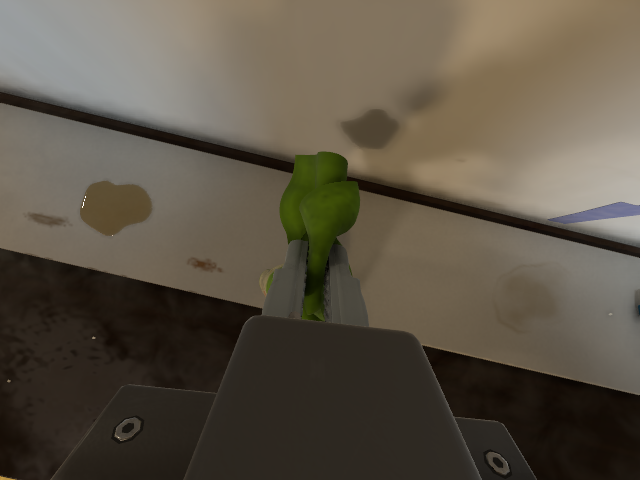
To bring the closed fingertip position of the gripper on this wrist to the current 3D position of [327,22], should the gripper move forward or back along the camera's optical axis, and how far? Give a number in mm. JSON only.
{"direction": "back", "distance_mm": 36}

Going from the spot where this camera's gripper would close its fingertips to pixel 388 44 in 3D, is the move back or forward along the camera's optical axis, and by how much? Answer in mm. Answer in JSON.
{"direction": "back", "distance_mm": 32}

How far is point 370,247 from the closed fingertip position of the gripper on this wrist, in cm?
15.6

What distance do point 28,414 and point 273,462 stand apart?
1.395 ft

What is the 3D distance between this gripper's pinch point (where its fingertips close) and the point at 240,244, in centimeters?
16.2

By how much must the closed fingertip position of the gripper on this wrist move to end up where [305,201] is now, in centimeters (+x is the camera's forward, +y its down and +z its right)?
(-2.4, -2.9, -0.5)

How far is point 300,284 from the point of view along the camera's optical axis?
0.120m

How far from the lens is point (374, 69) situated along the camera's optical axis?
0.155 metres

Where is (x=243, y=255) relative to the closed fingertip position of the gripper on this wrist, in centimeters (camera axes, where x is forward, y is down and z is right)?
(13.8, 0.8, -8.1)

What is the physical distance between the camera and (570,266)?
322mm

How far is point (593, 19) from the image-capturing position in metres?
0.105

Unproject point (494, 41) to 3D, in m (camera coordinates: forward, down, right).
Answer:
(0.122, -0.087, 0.076)

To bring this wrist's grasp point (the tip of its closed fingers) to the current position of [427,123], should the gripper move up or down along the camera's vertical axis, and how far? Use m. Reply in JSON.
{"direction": "up", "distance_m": 0.089}

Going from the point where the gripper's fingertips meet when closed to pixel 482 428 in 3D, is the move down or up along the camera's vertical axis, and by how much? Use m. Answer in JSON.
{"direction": "down", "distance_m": 0.030}

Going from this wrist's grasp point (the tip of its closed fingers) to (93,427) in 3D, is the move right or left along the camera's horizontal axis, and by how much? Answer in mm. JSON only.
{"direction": "left", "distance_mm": 37}

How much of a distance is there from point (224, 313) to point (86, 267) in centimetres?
15.2

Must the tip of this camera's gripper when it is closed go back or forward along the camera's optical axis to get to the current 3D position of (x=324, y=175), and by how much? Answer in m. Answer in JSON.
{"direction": "back", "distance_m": 0.025}

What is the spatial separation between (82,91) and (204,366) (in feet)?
0.985

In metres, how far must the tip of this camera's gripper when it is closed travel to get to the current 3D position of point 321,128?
0.121

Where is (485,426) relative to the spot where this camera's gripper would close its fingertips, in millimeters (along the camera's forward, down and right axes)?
(-110, 30, 37)
